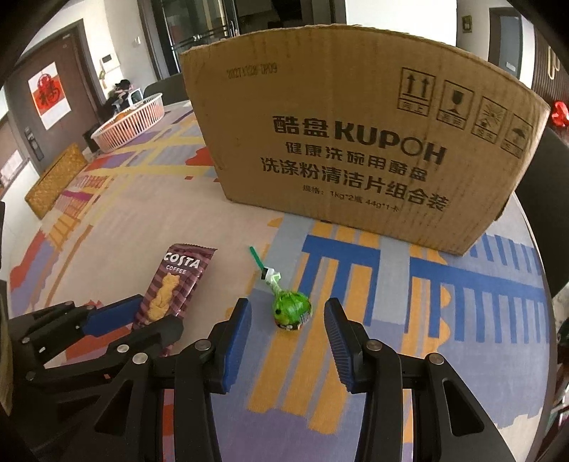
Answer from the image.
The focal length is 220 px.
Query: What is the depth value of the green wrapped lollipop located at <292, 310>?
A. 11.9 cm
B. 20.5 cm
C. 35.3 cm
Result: A.
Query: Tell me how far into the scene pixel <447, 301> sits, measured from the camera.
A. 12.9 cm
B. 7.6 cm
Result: A.
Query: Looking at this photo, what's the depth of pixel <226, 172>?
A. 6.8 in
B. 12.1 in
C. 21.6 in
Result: A.
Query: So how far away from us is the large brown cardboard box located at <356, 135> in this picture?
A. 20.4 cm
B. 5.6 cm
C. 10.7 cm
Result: C.
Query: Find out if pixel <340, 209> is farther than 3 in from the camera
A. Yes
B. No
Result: A.
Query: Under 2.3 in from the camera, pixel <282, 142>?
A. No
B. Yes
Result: A.
